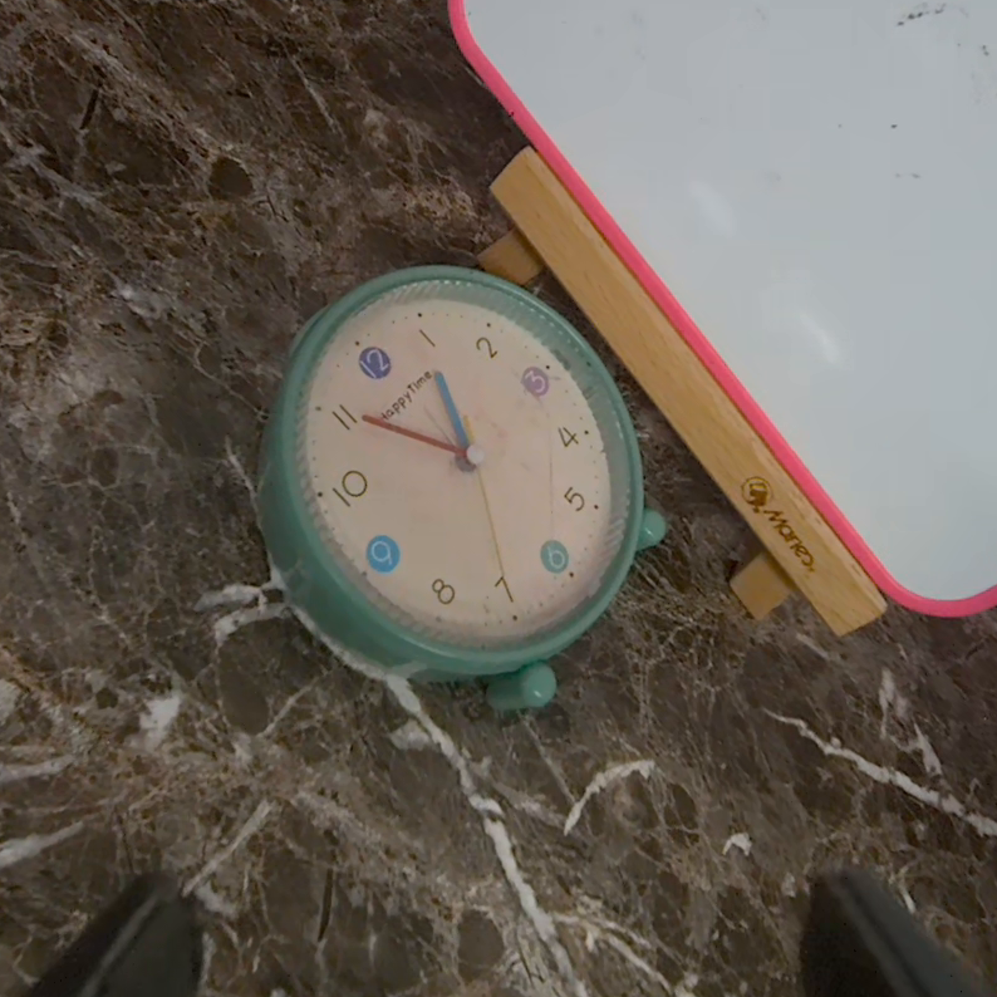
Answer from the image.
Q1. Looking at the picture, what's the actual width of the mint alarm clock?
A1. 12.0 centimeters.

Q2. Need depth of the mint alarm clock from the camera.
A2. 26.5 centimeters.

